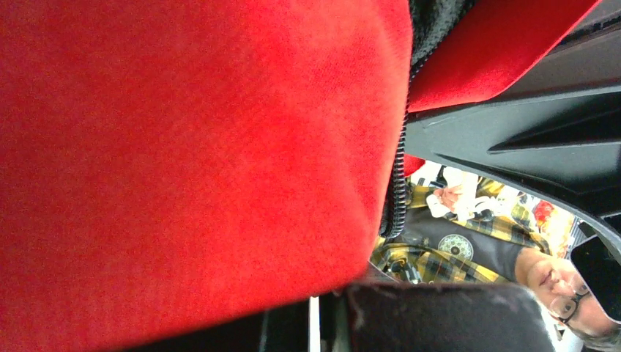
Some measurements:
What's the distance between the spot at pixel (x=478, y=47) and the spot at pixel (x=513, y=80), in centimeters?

Around 1.5 cm.

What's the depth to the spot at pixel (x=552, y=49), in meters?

The depth is 0.086 m.

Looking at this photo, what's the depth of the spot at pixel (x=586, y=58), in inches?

Estimated at 3.2 in.

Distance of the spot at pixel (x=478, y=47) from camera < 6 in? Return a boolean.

True

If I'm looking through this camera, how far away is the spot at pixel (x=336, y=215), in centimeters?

Roughly 7.1 cm from the viewpoint.

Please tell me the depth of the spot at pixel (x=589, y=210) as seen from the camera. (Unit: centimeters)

Somewhere near 11.3 cm.

